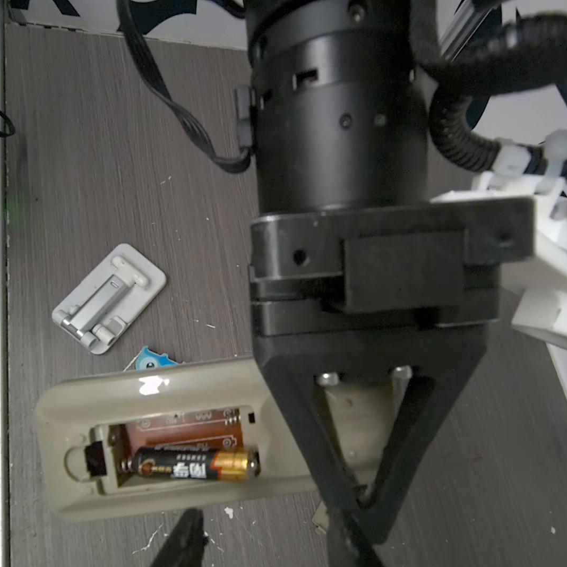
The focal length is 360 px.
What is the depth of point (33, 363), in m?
0.36
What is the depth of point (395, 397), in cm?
12.4
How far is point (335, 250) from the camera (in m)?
0.08
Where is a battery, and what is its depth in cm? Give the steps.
Pixel: (180, 462)
Opposite edges: (126, 461), (259, 464)
Size in the image = sqrt((259 - 126)**2 + (464 - 461)**2) = 133 px
Physical size ~ 4.8 cm
Distance = focal length * physical size / size in the image = 360 * 4.8 / 133 = 13.0 cm
